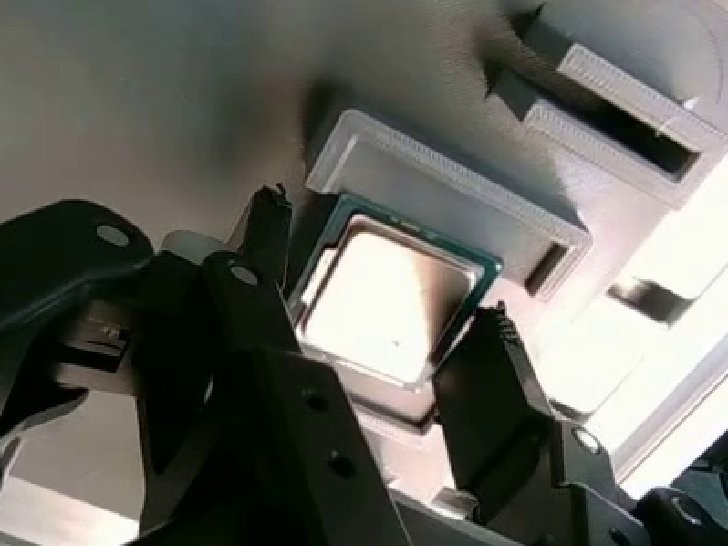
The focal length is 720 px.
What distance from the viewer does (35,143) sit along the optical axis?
0.483 ft

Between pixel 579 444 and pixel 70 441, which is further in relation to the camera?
pixel 70 441

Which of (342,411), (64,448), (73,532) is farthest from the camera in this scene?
(73,532)

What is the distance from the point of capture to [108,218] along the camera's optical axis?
0.367ft

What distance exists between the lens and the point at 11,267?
93 millimetres

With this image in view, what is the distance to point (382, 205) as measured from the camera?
0.481ft

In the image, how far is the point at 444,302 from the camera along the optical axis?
0.502 ft

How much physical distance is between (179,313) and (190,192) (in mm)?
50

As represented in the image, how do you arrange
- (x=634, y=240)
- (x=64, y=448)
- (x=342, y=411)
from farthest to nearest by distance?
(x=64, y=448) > (x=634, y=240) > (x=342, y=411)

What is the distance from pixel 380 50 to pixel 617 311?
87 mm

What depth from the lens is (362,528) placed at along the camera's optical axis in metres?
0.072

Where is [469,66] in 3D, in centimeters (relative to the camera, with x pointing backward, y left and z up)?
(-14.6, -2.0, 4.0)

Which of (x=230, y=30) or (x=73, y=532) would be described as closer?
(x=230, y=30)

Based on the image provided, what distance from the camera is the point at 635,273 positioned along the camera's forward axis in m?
0.176

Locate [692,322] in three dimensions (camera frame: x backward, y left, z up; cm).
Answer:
(-18.3, -8.1, -1.2)

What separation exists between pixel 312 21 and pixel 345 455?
9.0 cm

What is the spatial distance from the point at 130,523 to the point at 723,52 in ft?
0.628

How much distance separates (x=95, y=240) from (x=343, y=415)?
0.047m

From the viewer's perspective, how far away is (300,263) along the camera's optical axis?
0.159m

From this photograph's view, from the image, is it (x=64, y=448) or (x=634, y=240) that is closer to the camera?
(x=634, y=240)

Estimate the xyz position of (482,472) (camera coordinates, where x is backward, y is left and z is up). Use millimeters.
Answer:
(-130, -21, -36)

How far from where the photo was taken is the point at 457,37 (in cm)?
14.3

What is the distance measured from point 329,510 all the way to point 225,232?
97 millimetres
